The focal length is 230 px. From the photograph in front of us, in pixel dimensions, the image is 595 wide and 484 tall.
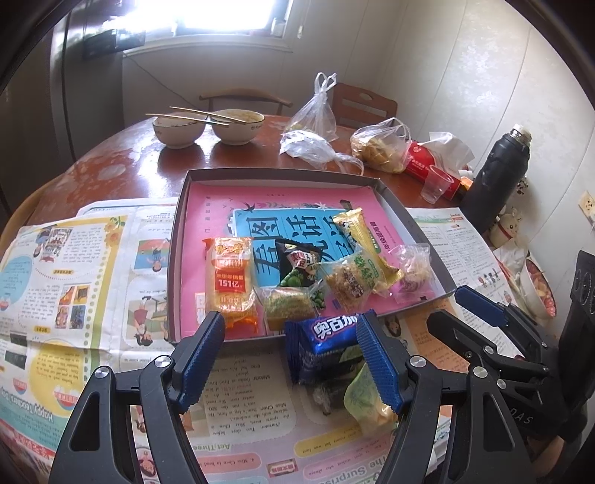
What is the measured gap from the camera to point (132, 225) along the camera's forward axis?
0.235 m

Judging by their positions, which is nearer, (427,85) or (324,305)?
(324,305)

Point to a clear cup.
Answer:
(435,184)

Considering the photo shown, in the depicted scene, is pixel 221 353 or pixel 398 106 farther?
pixel 398 106

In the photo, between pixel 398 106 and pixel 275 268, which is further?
pixel 398 106

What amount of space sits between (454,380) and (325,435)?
0.426 feet

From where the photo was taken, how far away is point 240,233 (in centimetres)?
25.4

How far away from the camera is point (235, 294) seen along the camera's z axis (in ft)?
0.582

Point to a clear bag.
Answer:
[413, 272]

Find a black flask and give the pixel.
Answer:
(498, 171)

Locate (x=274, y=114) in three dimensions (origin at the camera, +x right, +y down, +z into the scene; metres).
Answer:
(-0.105, -0.795, 1.128)

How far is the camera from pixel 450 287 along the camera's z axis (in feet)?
0.771

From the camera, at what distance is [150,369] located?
0.214ft

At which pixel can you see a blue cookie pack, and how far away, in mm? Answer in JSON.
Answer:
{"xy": [324, 346], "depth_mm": 139}

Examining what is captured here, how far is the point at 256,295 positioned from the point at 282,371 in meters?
0.068

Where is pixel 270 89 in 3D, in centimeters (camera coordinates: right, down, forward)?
(-12.9, -92.5, 103.9)

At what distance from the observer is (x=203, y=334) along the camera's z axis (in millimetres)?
92

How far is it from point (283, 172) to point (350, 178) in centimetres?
11.2

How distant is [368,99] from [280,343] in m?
1.351

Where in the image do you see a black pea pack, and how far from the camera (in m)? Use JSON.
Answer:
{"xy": [298, 266], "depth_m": 0.202}

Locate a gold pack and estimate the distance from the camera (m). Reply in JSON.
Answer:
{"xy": [357, 231], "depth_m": 0.263}

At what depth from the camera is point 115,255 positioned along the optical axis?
0.668 feet

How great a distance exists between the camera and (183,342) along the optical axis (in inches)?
3.37
